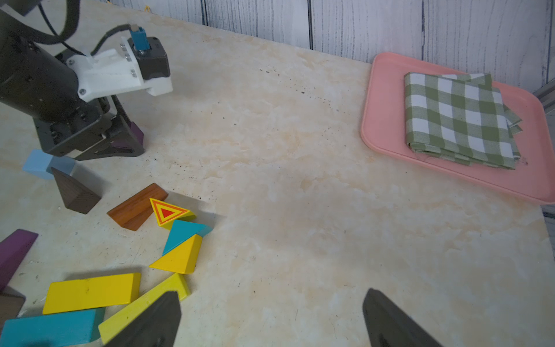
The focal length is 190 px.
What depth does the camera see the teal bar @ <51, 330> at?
0.204m
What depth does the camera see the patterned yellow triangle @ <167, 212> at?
0.235m
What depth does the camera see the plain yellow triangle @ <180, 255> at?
0.220m
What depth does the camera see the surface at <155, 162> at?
0.288m
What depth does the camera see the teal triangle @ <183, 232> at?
0.227m
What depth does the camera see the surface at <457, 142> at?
0.298m
